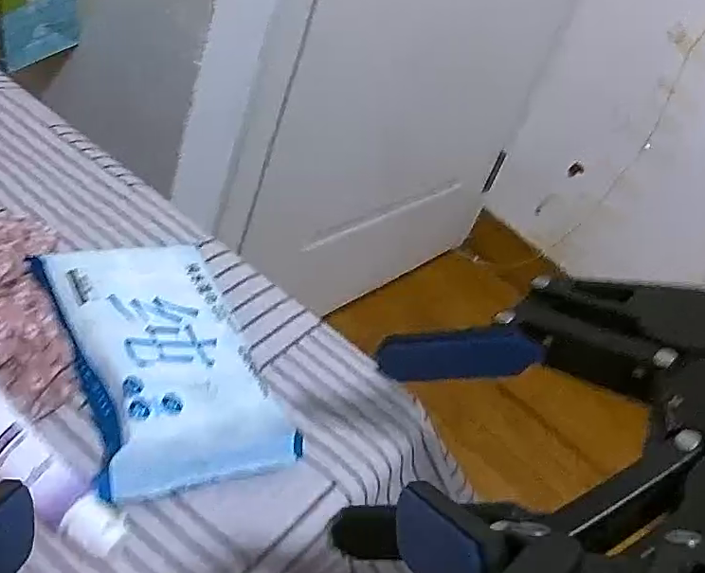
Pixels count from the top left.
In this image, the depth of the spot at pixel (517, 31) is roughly 47 inches.
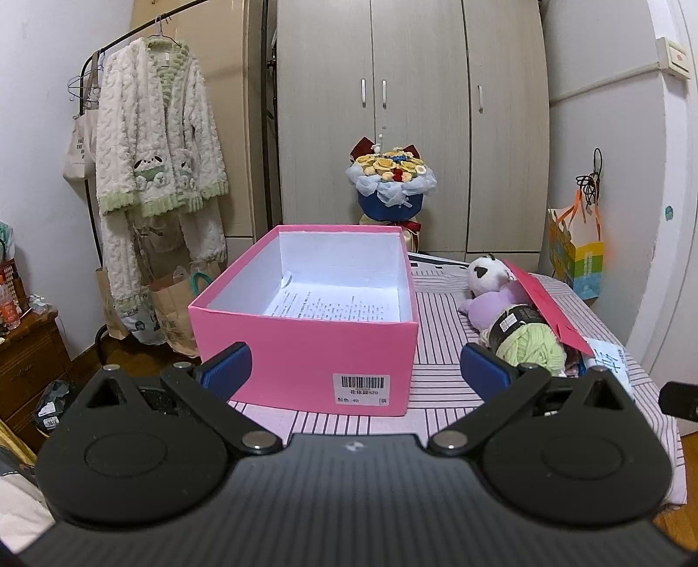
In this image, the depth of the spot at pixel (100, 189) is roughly 29 inches.
